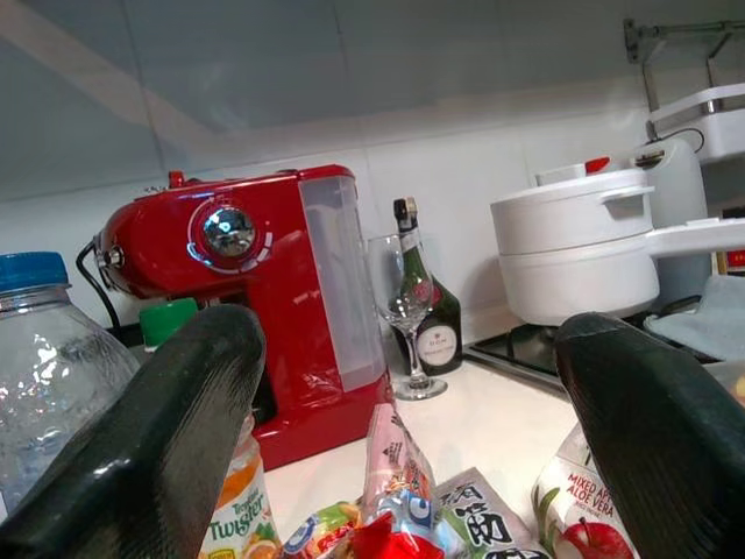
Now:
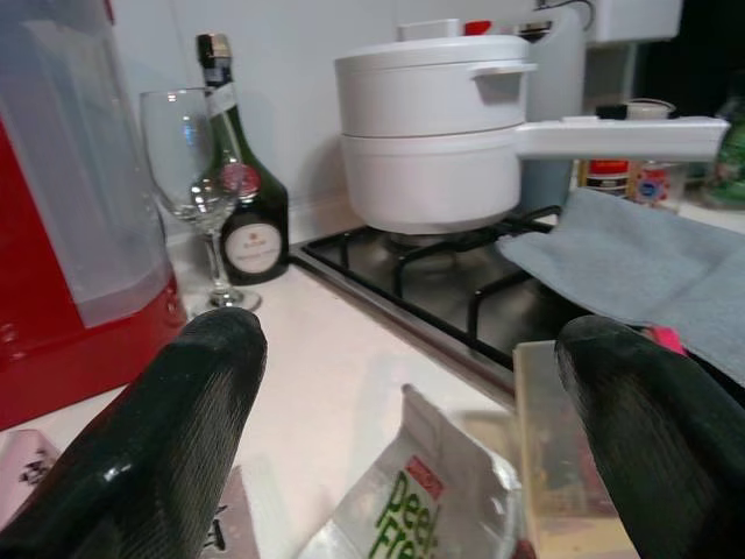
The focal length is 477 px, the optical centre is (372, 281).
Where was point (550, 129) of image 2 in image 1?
[675, 232]
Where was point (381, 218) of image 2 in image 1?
[538, 315]
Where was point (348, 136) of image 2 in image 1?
[505, 256]
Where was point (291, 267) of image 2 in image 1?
[464, 362]
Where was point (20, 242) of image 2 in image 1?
[313, 333]
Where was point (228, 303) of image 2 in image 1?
[422, 387]
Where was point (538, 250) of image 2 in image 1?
[683, 325]
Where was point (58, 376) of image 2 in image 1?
[325, 427]
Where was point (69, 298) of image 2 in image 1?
[337, 370]
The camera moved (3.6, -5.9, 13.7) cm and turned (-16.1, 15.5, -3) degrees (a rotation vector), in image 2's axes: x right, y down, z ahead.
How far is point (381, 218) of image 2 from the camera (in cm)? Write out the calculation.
Match in image 1: (538, 315)
Lens distortion: small
Without the rotation = (538, 315) rotated by (16.1, -15.5, 3) degrees = (405, 186)
Parallax in y = 186 - 218 = -32 px
Pixels from centre = 186 - 281 = -95 px
Depth = (focal length * move down - pixels from centre * move ahead) / parallax = (477 * (-5.9) - (-95) * 13.7) / (-32) = (-2814.3 - (-1301.5)) / (-32) = -1512.8 / (-32) = 47.3 cm
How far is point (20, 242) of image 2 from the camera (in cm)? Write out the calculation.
Match in image 1: (313, 333)
Lens distortion: small
Without the rotation = (313, 333) rotated by (16.1, -15.5, 3) degrees = (172, 189)
Parallax in x = 172 - 20 = 152 px
Pixels from centre = 172 - 372 = -200 px
Depth = (focal length * move right - pixels from centre * move ahead) / parallax = (477 * 3.6 - (-200) * 13.7) / 152 = (1717.2 - (-2740)) / 152 = 4457.2 / 152 = 29.3 cm
